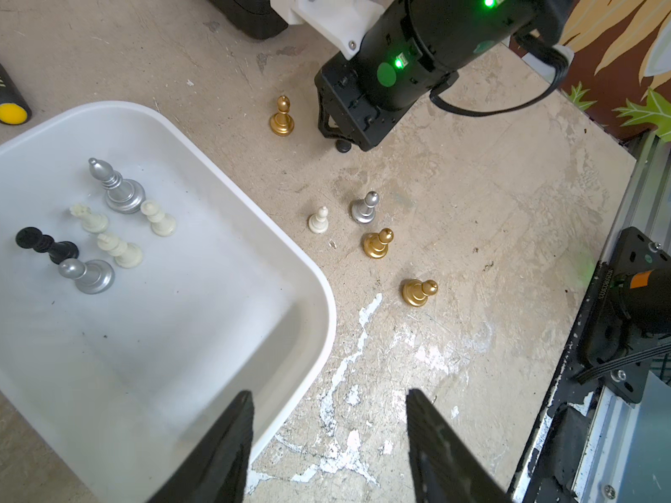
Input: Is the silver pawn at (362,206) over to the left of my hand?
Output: nope
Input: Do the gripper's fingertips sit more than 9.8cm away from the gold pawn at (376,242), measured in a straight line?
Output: yep
